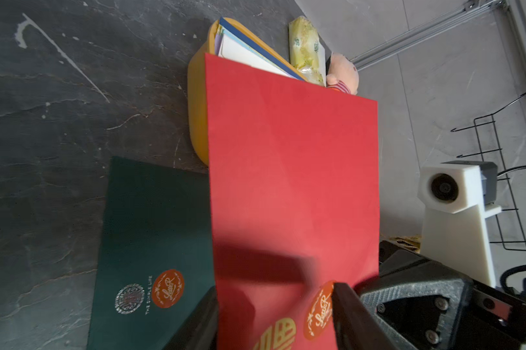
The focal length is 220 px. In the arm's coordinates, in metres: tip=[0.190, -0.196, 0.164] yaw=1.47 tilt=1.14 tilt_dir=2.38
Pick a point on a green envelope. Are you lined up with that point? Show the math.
Green envelope: at (155, 243)
Going straight down, the gripper lands at: (279, 299)
Gap right in the picture ≈ 0.013 m, ignoring height (the point only appears left of the landing spot because of the viewpoint)
Gap up in the picture ≈ 0.027 m
Picture right, in the arm's axes = (cos(yaw), sin(yaw)) = (cos(1.47), sin(1.47)) = (0.101, 0.995)
Picture up, in the arm's axes = (-sin(yaw), cos(yaw)) = (-0.995, 0.101)
Move = gap right × picture right + gap up × picture up = 0.013 × (0.101, 0.995) + 0.027 × (-0.995, 0.101) = (-0.026, 0.016) m
Goal = tip + move = (0.190, -0.196) + (-0.026, 0.016) = (0.164, -0.180) m
Length of the move = √((-0.026)² + 0.016²) = 0.031 m
Lined up (within 0.02 m)? 0.031 ≥ 0.02, so no
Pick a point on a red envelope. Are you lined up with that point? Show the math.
Red envelope: at (293, 174)
Going straight down, the gripper lands at: (279, 299)
Gap right in the picture ≈ -0.007 m, ignoring height (the point only appears right of the landing spot because of the viewpoint)
Gap up in the picture ≈ 0.050 m
Picture right, in the arm's axes = (cos(yaw), sin(yaw)) = (cos(1.47), sin(1.47)) = (0.101, 0.995)
Picture up, in the arm's axes = (-sin(yaw), cos(yaw)) = (-0.995, 0.101)
Move = gap right × picture right + gap up × picture up = -0.007 × (0.101, 0.995) + 0.050 × (-0.995, 0.101) = (-0.050, -0.002) m
Goal = tip + move = (0.190, -0.196) + (-0.050, -0.002) = (0.140, -0.198) m
Length of the move = √((-0.050)² + (-0.002)²) = 0.050 m
Lined up (within 0.02 m)? 0.050 ≥ 0.02, so no
